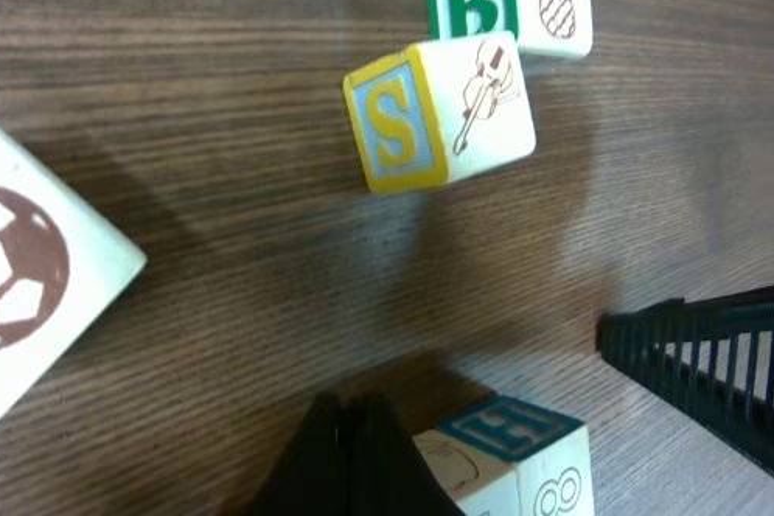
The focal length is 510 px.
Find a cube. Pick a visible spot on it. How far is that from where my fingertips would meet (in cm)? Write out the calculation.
Where the fingertips would meet: pixel (349, 415), depth ≈ 9.5 cm
Cube: pixel (437, 98), depth ≈ 10.3 cm
Ahead = object depth - fingertip depth = 10.3 - 9.5 = 0.8 cm
Right of the fingertips ≈ 1.8 cm
Down from the fingertips ≈ -6.2 cm
Distance = sqrt(ahead^2 + right^2 + down^2) = sqrt(0.8^2 + 1.8^2 + (-6.2)^2) = 6.5 cm
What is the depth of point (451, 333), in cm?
14.6
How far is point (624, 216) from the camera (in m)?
0.197
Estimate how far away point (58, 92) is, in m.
0.092
